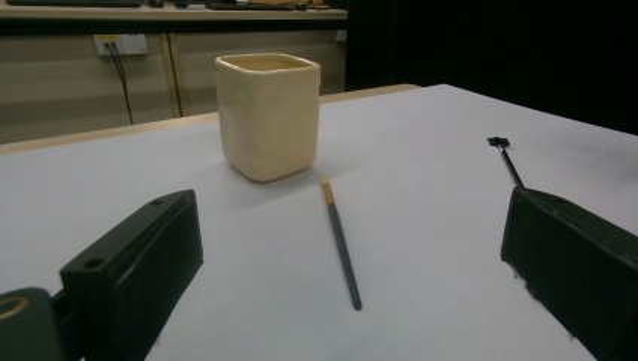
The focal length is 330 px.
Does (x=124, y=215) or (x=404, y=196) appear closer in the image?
(x=124, y=215)

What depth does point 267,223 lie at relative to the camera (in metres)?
0.275

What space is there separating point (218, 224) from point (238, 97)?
0.368 feet

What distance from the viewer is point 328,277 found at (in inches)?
8.88

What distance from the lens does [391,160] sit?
1.284 feet

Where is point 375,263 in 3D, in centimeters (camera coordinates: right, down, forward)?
(4.1, 6.1, 23.9)

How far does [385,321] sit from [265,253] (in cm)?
9.7

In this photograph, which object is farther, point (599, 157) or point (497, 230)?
point (599, 157)

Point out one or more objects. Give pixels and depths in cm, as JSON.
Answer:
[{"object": "cup", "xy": [268, 115], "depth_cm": 28.8}]

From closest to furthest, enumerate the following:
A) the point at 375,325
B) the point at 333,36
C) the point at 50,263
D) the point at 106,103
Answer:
the point at 375,325
the point at 50,263
the point at 106,103
the point at 333,36

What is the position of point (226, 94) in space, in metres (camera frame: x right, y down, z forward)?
(-0.086, -0.080, 0.301)

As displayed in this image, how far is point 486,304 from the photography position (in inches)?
8.34

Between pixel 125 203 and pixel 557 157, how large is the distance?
0.504 m

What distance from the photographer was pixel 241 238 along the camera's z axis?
25.7cm

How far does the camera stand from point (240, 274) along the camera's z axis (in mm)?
225

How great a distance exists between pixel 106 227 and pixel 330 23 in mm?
1281

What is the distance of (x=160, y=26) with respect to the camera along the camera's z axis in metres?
0.955

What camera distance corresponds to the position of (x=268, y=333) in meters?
0.187
